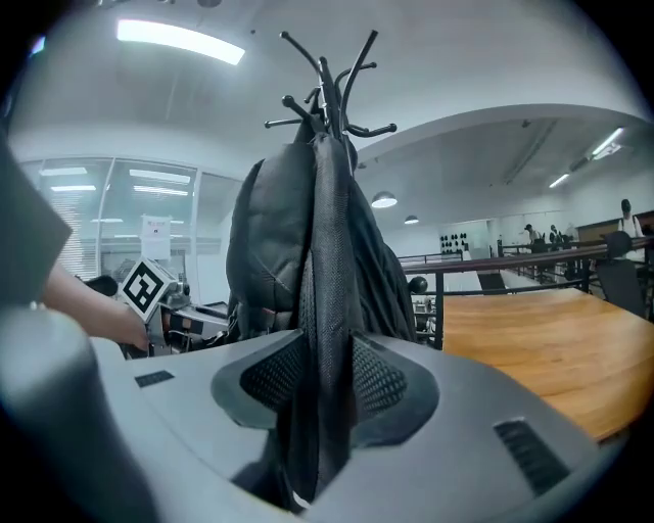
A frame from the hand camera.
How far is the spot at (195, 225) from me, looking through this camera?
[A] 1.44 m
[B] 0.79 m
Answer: A
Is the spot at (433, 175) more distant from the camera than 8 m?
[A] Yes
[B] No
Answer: B
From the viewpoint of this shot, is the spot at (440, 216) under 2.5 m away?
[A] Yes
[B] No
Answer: B
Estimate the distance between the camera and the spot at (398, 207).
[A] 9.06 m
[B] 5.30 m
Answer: B
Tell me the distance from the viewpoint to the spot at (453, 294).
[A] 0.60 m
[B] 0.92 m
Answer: B
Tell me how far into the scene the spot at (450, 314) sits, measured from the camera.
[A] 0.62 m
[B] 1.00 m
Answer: A
